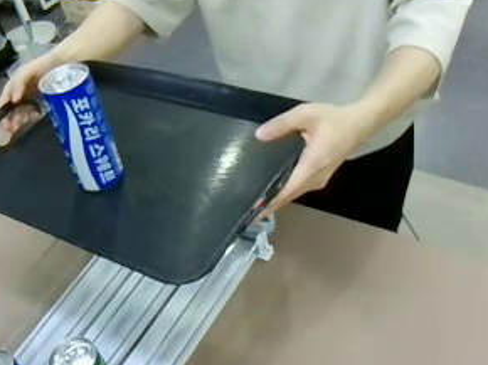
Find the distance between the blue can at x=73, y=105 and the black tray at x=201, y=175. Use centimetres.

15.0

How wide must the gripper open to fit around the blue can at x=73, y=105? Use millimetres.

52

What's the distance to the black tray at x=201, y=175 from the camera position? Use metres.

0.627

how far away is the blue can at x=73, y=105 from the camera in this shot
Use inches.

22.9

